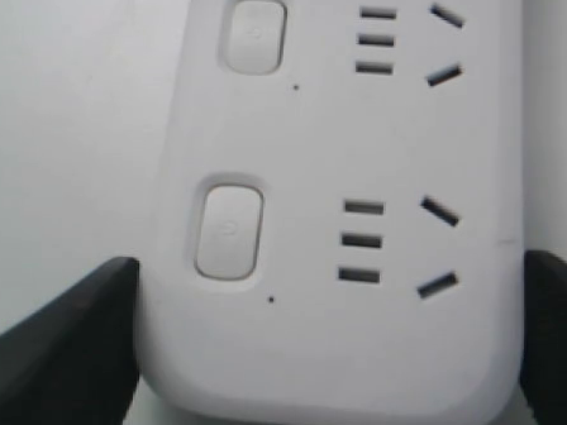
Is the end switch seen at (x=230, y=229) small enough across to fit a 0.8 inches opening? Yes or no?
Yes.
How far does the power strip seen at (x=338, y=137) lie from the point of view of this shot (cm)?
11 centimetres.
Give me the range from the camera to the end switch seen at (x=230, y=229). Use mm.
108 millimetres.
